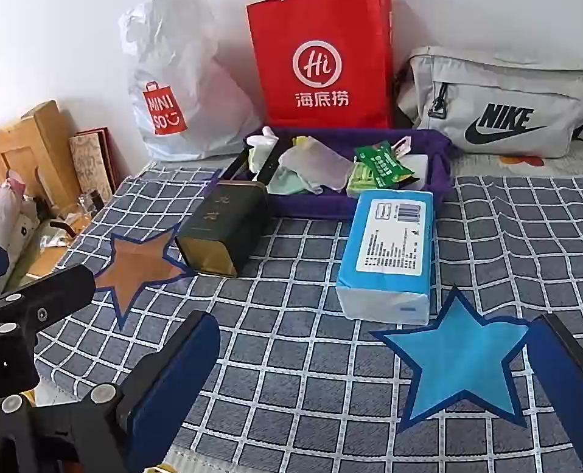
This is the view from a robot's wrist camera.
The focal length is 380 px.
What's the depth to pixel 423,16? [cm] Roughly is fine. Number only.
58

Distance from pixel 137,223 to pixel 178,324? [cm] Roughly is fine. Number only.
25

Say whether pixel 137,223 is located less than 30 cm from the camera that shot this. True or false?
false

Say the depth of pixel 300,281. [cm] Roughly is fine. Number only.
44

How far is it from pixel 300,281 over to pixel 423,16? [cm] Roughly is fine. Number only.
53

